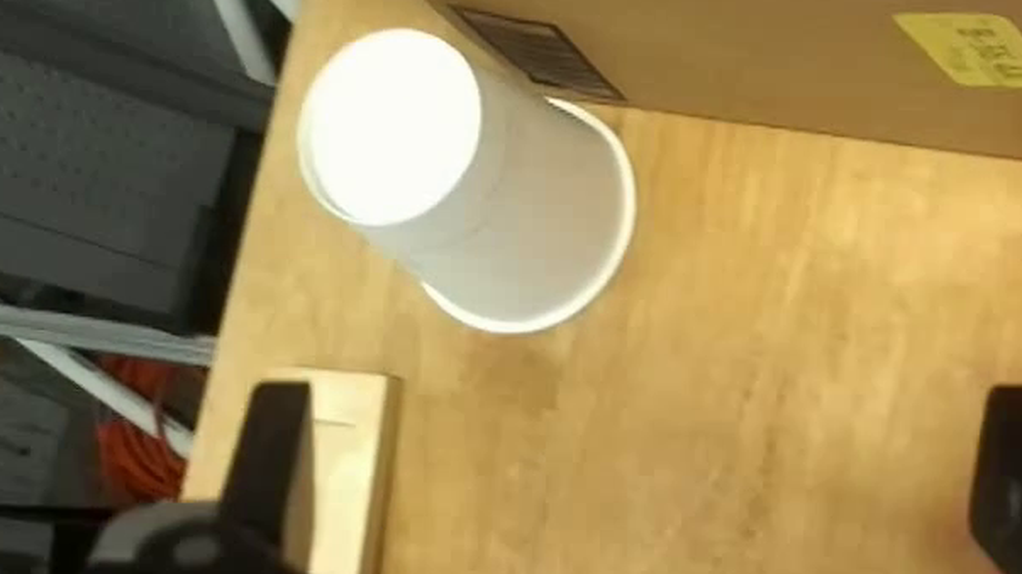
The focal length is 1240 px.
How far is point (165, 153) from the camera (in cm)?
131.4
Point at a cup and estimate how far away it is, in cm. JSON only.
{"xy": [466, 166], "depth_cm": 34.7}
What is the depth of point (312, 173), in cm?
37.0
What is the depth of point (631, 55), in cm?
37.9
